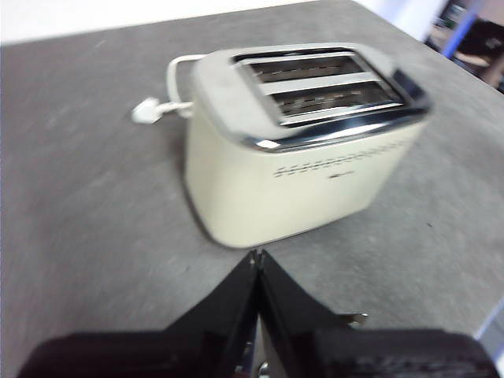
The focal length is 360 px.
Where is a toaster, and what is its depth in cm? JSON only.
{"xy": [302, 129], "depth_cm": 31.0}
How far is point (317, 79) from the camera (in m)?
0.379
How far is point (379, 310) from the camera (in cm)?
41.7
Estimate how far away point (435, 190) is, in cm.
57.5
